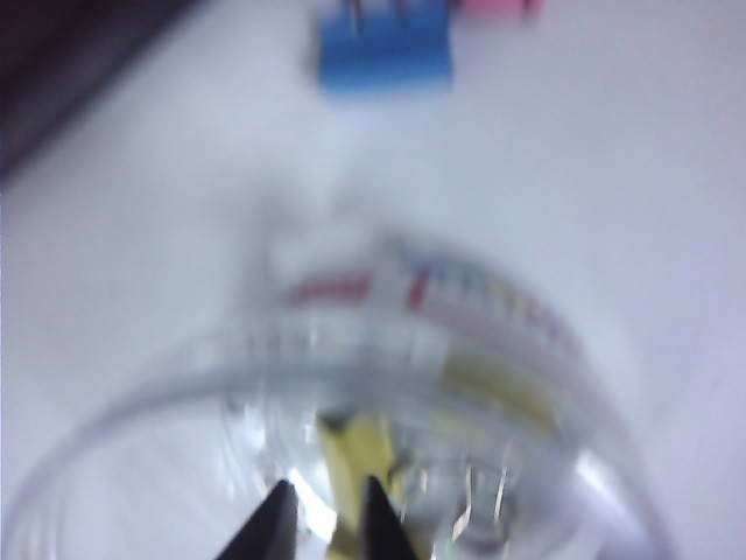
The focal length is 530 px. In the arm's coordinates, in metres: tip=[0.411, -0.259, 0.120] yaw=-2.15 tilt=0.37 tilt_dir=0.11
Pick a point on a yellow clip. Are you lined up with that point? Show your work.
Yellow clip: at (350, 450)
Where the gripper would land: (378, 410)
Gap right in the image ≈ -0.007 m
Gap up in the image ≈ -0.012 m
Image right, in the arm's axes = (cos(yaw), sin(yaw)) = (cos(-2.15), sin(-2.15)) = (-0.547, -0.837)
Image up, in the arm's axes = (-sin(yaw), cos(yaw)) = (0.837, -0.547)
Move = gap right × image right + gap up × image up = -0.007 × (-0.547, -0.837) + (-0.012) × (0.837, -0.547) = (-0.006, 0.012) m
Goal = tip + move = (0.411, -0.259) + (-0.006, 0.012) = (0.405, -0.247) m
Distance to move = √((-0.006)² + 0.012²) = 0.013 m
Lined up (within 0.02 m)? 0.013 < 0.02, so yes
